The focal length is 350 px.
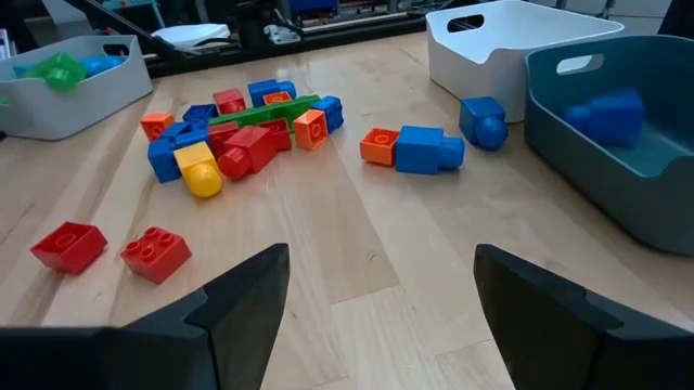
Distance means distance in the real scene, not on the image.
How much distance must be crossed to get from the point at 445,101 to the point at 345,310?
32.0 cm

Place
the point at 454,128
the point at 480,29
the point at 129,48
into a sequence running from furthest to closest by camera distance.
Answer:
1. the point at 129,48
2. the point at 480,29
3. the point at 454,128

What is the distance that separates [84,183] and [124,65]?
0.803ft

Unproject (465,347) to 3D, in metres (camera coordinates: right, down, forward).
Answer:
(0.065, 0.083, 0.193)

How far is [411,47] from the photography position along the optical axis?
63.6 centimetres

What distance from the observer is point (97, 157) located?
0.41 meters

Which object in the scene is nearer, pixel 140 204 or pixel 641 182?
pixel 641 182

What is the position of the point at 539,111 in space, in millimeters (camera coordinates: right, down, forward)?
(165, -75, 301)

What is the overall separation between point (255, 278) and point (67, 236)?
27.0cm

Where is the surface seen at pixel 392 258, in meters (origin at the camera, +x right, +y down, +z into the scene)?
(0.030, 0.043, 0.248)

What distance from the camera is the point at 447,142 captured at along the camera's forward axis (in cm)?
31.2

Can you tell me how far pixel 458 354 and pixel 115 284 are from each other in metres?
0.24

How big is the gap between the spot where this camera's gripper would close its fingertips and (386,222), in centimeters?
17.0

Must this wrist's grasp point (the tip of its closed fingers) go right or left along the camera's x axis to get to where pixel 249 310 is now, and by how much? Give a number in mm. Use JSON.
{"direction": "left", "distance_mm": 32}

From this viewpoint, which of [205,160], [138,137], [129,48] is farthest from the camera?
[129,48]

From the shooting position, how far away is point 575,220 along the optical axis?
0.26m

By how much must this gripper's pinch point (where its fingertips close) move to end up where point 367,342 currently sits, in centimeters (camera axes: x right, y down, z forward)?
(0.0, 6.5, 9.2)

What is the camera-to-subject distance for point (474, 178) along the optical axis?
31.2 cm

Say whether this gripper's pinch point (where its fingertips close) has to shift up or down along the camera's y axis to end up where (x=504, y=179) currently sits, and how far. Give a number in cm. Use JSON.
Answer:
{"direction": "up", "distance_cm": 3.5}

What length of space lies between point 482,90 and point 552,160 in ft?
0.39

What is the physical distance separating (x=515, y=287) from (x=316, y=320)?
0.16 m

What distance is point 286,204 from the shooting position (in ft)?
1.01

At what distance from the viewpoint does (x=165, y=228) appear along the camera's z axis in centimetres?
29.8

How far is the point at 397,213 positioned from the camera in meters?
0.28

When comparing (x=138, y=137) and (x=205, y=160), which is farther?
(x=138, y=137)

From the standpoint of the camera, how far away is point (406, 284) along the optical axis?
0.754 ft
